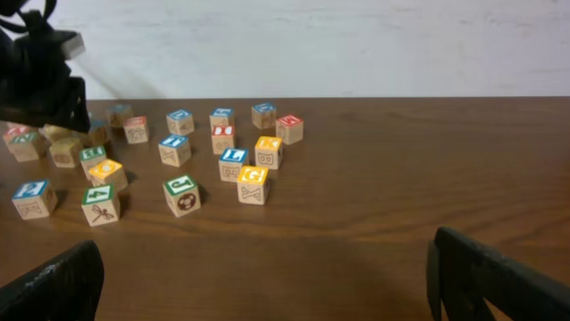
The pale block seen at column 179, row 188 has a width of 1.5 inches.
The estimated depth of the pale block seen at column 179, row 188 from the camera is 13.6 inches.
